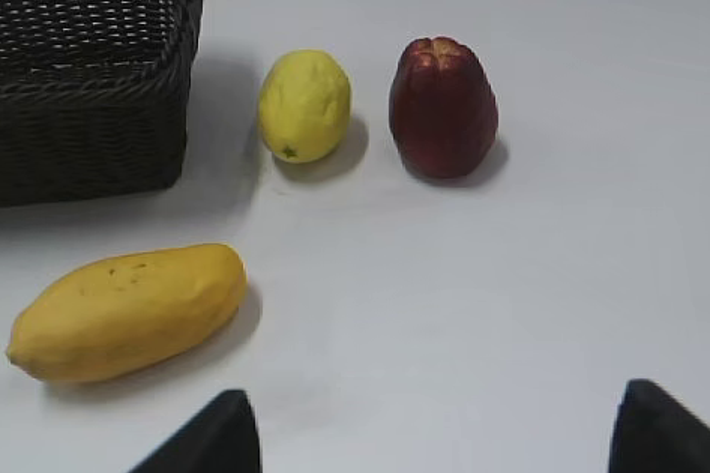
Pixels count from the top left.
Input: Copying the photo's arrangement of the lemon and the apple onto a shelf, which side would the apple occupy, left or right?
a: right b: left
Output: a
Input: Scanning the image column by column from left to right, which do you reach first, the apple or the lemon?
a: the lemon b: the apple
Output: a
